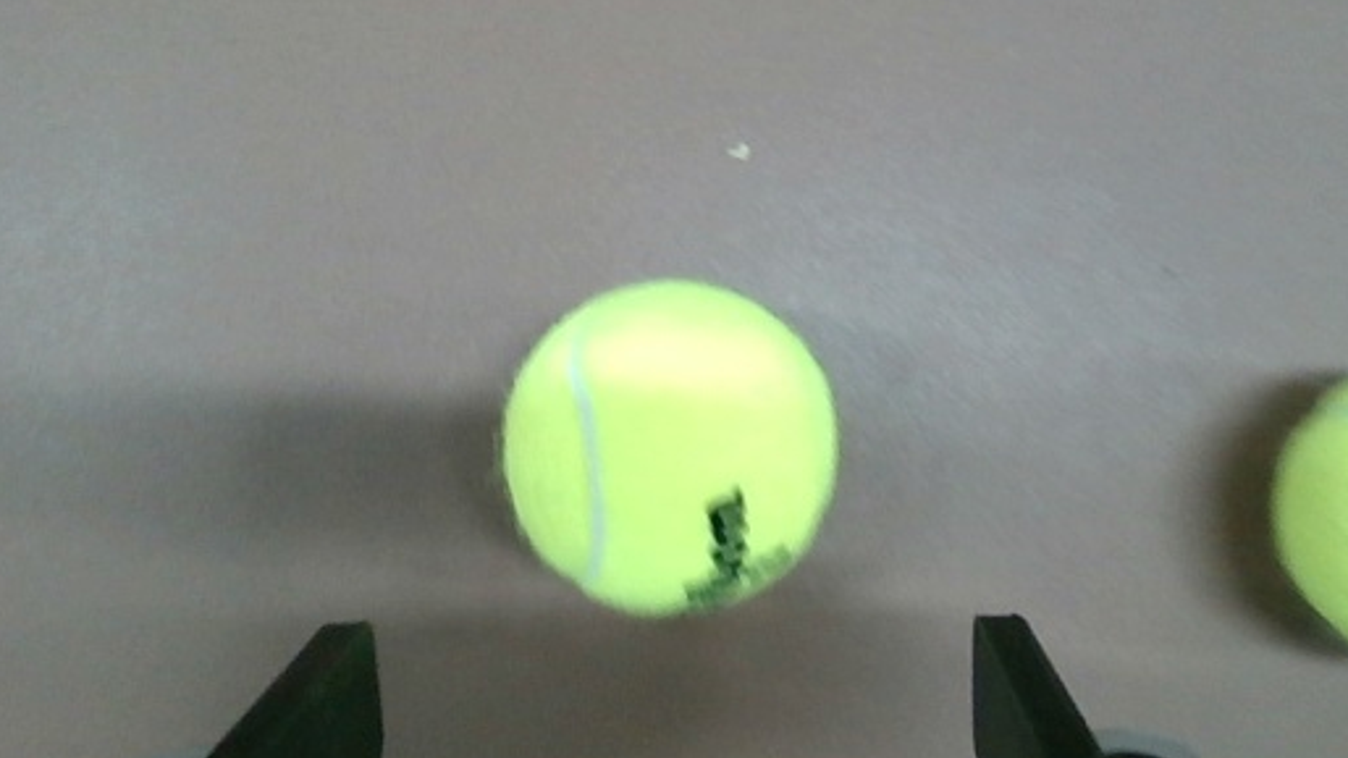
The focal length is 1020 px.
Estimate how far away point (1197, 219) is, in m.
0.249
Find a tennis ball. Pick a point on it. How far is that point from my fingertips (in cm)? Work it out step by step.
Where the fingertips would meet: at (678, 657), depth ≈ 16.4 cm
Tennis ball: at (672, 426), depth ≈ 18.7 cm
Forward = object depth − fingertip depth = 18.7 − 16.4 = 2.3 cm
Right of the fingertips ≈ -0.3 cm
Down from the fingertips ≈ -3.4 cm
Distance = √(forward² + right² + down²) = √(2.3² + (-0.3)² + (-3.4)²) = 4.1 cm
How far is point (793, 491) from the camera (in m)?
0.191
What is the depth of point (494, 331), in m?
0.241
